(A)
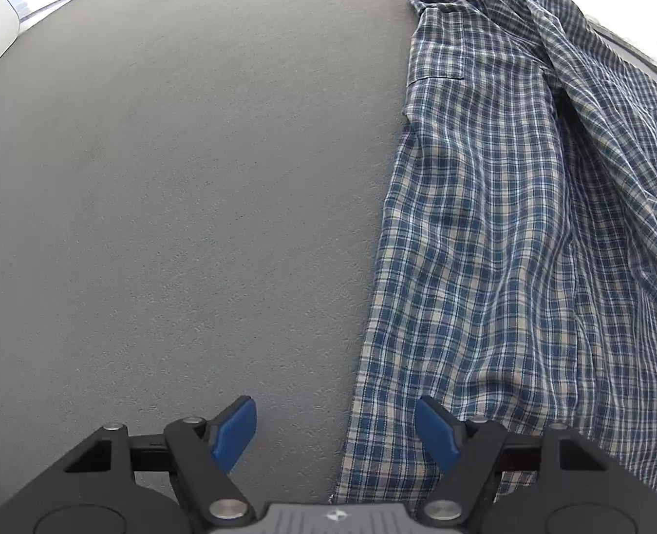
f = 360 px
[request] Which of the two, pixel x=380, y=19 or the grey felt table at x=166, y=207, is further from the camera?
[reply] pixel x=380, y=19
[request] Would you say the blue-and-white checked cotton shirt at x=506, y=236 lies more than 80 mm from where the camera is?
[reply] yep
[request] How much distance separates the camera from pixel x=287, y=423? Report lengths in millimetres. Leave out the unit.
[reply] 155
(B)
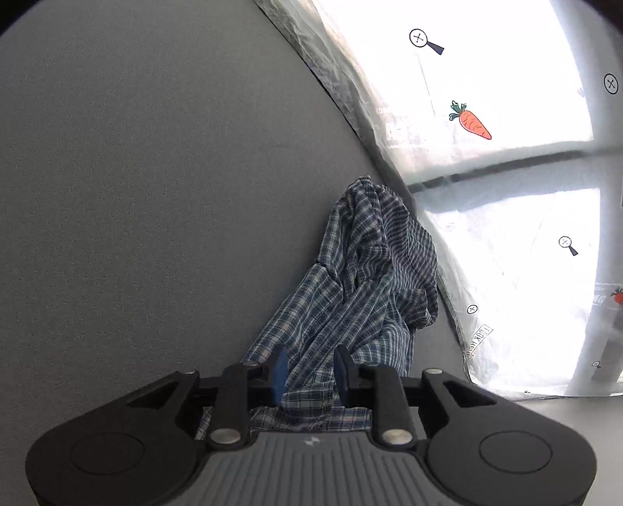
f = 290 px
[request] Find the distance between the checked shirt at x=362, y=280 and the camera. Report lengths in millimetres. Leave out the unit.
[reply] 270
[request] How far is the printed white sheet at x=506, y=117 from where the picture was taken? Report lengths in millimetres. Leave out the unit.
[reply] 260
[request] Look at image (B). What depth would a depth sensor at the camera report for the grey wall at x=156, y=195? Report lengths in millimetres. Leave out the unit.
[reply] 157
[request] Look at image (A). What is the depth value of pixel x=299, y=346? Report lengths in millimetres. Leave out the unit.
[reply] 169
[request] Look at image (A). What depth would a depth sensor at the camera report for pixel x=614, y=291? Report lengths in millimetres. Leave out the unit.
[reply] 185
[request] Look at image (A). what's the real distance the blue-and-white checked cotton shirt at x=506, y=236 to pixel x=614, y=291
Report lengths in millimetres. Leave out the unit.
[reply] 93
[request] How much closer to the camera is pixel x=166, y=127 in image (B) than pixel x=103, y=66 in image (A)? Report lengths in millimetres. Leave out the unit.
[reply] 92
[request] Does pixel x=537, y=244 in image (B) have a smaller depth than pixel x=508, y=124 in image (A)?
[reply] nope
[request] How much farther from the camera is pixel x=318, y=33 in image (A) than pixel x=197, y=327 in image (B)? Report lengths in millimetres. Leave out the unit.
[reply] 93
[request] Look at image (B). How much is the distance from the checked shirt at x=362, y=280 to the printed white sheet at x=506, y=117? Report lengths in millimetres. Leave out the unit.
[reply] 290
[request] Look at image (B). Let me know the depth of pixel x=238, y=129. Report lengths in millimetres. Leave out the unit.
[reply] 211
